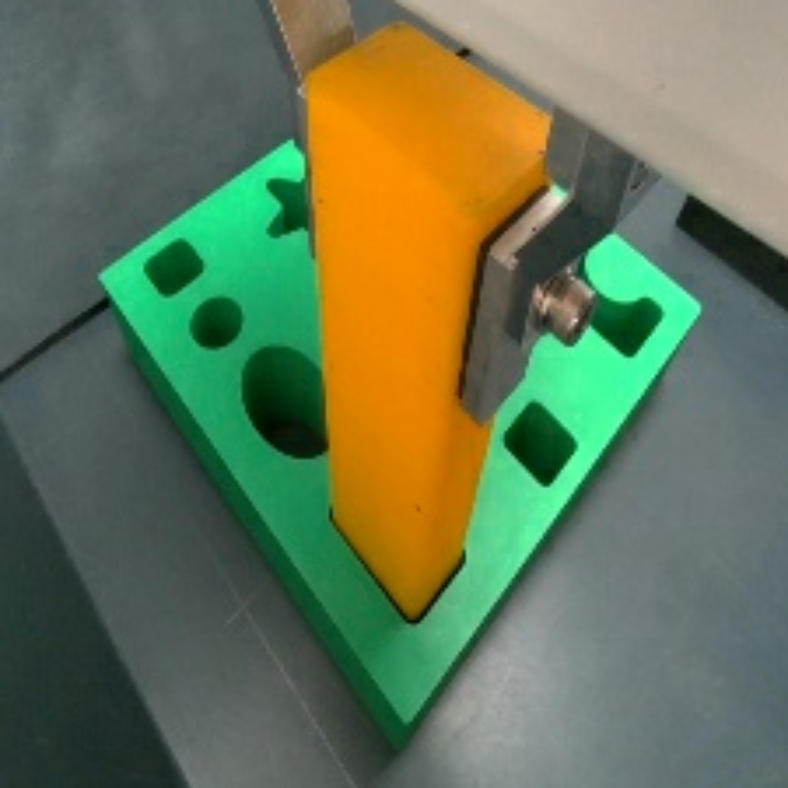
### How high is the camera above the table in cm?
~26 cm

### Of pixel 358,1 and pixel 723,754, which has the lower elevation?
Pixel 723,754

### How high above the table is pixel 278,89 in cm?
~4 cm

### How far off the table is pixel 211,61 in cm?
~6 cm

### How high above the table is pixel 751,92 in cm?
~23 cm

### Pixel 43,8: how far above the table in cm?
~10 cm

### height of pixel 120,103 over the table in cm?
~6 cm

